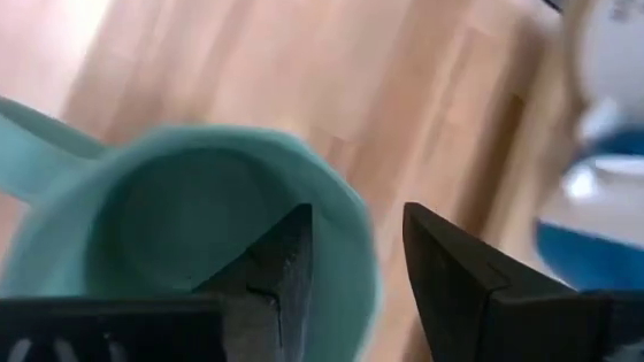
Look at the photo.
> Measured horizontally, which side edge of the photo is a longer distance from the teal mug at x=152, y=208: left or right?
right
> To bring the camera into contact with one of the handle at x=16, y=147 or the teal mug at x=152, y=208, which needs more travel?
the teal mug
